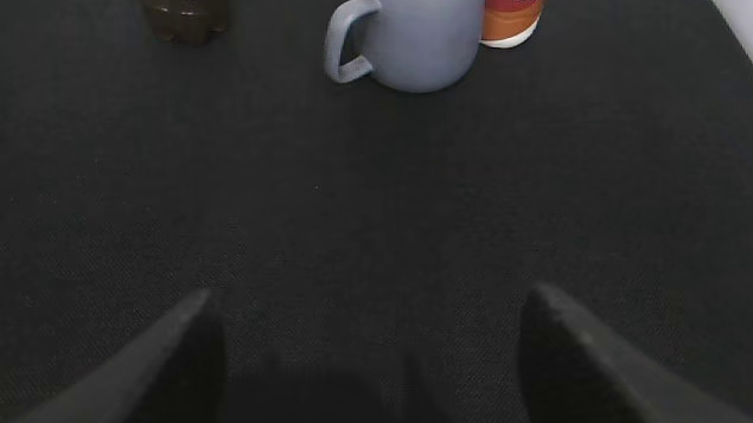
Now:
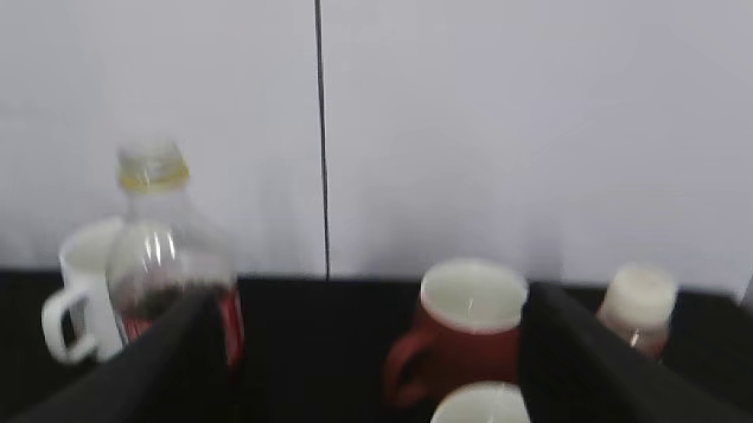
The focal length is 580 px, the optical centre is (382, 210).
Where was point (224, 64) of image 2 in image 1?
out of view
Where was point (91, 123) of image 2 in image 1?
out of view
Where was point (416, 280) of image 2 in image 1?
out of view
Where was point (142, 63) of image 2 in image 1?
out of view
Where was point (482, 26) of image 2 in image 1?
out of view
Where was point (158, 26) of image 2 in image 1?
out of view
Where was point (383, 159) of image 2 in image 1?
out of view
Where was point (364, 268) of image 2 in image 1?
out of view
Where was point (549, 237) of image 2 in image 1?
out of view
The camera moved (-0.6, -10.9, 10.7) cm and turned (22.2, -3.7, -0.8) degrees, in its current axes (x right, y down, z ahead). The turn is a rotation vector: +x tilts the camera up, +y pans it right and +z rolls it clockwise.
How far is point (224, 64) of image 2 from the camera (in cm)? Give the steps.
Match in image 1: out of view, so can't triangulate
Depth by eye ≈ 52.2 cm
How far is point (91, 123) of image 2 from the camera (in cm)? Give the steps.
Match in image 1: out of view, so can't triangulate
Depth by eye ≈ 55.6 cm
